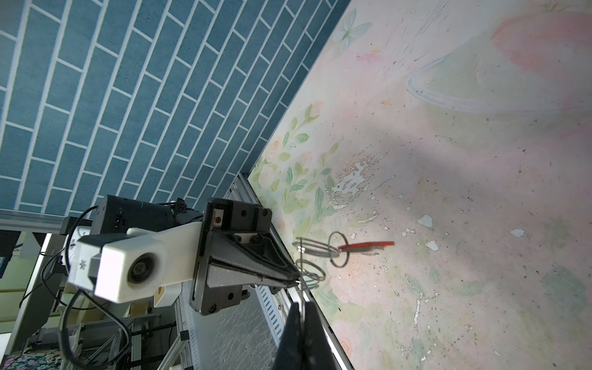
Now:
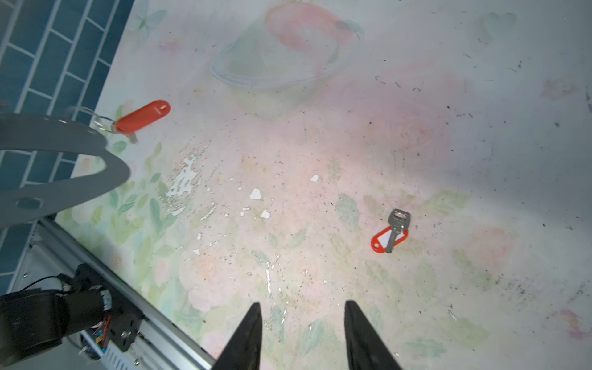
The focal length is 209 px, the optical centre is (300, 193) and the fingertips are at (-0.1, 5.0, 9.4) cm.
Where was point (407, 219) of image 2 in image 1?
out of view
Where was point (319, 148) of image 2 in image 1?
[538, 200]
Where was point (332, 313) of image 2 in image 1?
out of view
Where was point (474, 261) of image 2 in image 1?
out of view
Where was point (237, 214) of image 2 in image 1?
[398, 232]
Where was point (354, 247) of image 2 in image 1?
[561, 340]
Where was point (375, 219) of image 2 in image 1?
out of view
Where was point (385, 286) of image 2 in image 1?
out of view
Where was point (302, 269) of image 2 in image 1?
[466, 323]
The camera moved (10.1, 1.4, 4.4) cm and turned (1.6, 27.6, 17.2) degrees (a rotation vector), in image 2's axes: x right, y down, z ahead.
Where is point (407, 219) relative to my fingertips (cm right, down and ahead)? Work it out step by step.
Match in image 1: out of view, so can't triangulate
Depth by eye ≈ 26.4 cm
Right of the camera ≈ 13.4 cm
Down from the camera ≈ 3.1 cm
From the fingertips = (right, down, depth) - fingertips = (13.4, 3.1, 26.4) - (-0.1, 5.0, 9.4) = (13.5, -1.9, 17.0) cm
Between the fingers? no
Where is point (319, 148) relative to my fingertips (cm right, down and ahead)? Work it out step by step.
Match in image 1: (538, 200)
Lens distortion: small
Corrected for the turn = (538, 200) rotated by (-1.6, -27.6, -17.2) degrees = (377, 165)
Shift in x = 377 - 319 = 58 px
Pixels from centre = 377 - 300 = 77 px
Depth = (focal length · move right - pixels from centre · move ahead) / shift = (209 · 10.1 - 77 · 4.4) / 58 = (2110.9 - 338.8) / 58 = 1772.1 / 58 = 30.6 cm
Right of the camera ≈ 2.8 cm
Down from the camera ≈ -6.1 cm
From the fingertips = (right, down, depth) - fingertips = (2.8, -6.1, 30.6) - (-0.1, 5.0, 9.4) = (2.9, -11.1, 21.2) cm
Between the fingers? no
